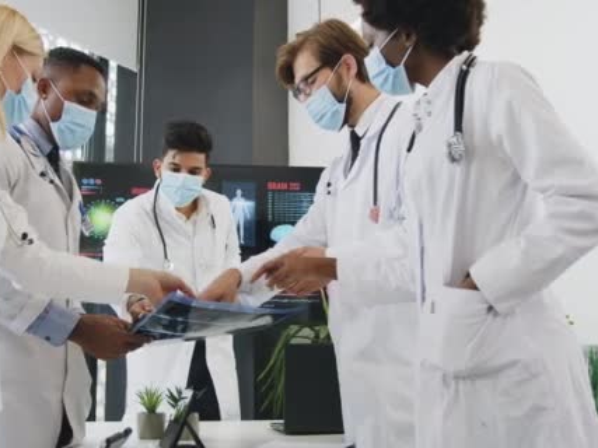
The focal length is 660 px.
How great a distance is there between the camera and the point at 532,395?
1.02 m

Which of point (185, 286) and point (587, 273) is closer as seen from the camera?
point (185, 286)

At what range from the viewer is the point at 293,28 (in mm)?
4685

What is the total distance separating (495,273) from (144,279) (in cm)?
100

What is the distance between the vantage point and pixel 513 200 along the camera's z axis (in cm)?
113

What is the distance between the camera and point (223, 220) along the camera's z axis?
3046 millimetres

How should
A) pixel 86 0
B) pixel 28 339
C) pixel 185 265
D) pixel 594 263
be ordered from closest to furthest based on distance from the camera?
pixel 28 339
pixel 594 263
pixel 185 265
pixel 86 0

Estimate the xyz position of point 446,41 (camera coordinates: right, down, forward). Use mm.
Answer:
(293, -365, 1333)

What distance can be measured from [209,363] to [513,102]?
2.03 metres

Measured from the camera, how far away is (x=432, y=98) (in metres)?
1.28

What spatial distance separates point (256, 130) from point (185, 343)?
6.76ft

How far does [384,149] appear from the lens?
67.7 inches

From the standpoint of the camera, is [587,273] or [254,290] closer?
[254,290]

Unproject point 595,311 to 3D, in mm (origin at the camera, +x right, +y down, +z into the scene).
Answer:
(1071, 316, 2430)

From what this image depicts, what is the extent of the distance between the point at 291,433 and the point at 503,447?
791mm

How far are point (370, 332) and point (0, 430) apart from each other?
0.90 metres

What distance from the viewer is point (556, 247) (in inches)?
39.6

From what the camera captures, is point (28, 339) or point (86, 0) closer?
point (28, 339)

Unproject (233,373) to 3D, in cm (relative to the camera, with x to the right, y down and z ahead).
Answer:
(-29, 65, 286)

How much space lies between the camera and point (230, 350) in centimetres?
289

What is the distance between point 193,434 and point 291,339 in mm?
427

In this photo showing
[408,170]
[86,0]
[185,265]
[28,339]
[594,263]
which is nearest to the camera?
[408,170]

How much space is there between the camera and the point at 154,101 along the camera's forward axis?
4.72m
